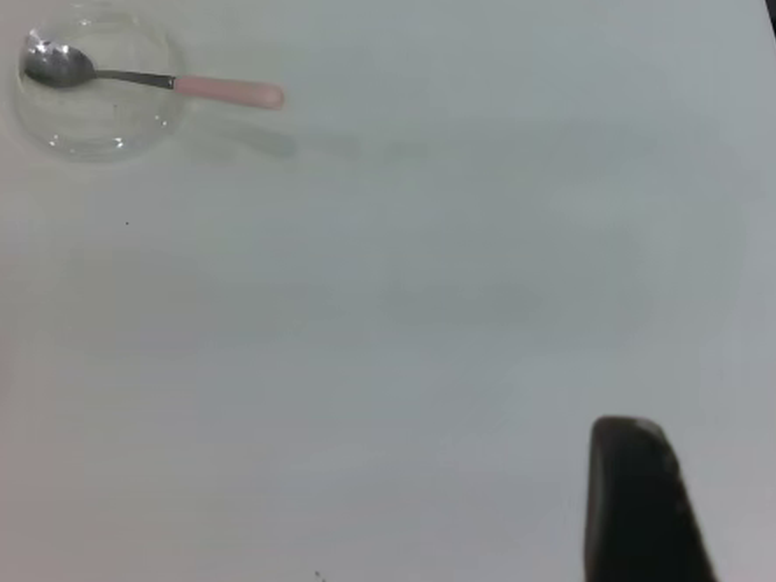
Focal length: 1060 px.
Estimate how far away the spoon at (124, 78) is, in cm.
54.3
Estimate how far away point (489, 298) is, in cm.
48.8
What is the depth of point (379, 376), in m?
0.468
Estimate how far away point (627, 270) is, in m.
0.497
